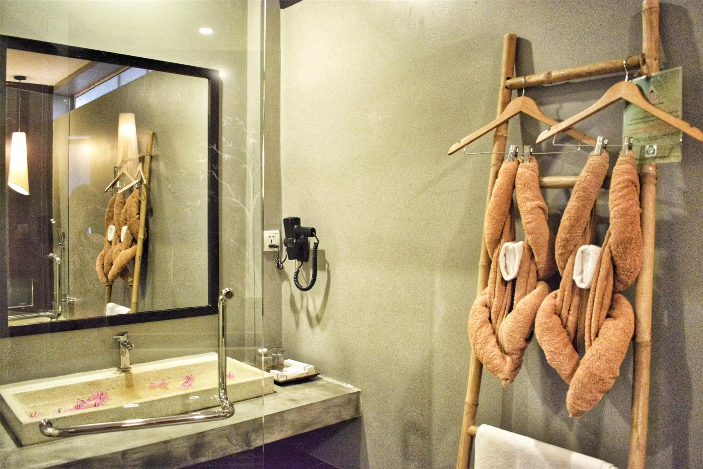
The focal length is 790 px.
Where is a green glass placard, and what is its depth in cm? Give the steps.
Location: (650, 126)
Edges: (650, 162), (661, 72)
Apparent size = √((661 − 650)² + (162 − 72)²) = 91 px
Real size ≈ 23.5 cm
Distance = focal length × real size ÷ apparent size = 790 × 23.5 ÷ 91 = 204.0 cm
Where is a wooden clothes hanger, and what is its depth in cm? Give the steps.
Location: (514, 111)
Edges: (452, 145), (592, 138)
Apparent size = √((592 − 452)² + (145 − 138)²) = 140 px
Real size ≈ 40.6 cm
Distance = focal length × real size ÷ apparent size = 790 × 40.6 ÷ 140 = 229.1 cm
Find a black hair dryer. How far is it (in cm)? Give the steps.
Location: (300, 247)
Edges: (293, 217), (309, 289)
Apparent size = √((309 − 293)² + (289 − 217)²) = 74 px
Real size ≈ 29.5 cm
Distance = focal length × real size ÷ apparent size = 790 × 29.5 ÷ 74 = 314.9 cm
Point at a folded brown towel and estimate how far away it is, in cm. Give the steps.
Location: (598, 301)
Edges: (575, 415), (607, 153)
Apparent size = √((607 − 575)² + (415 − 153)²) = 264 px
Real size ≈ 67.9 cm
Distance = focal length × real size ÷ apparent size = 790 × 67.9 ÷ 264 = 203.2 cm
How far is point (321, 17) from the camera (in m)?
3.151
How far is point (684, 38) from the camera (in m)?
2.041
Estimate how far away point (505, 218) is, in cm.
227.7
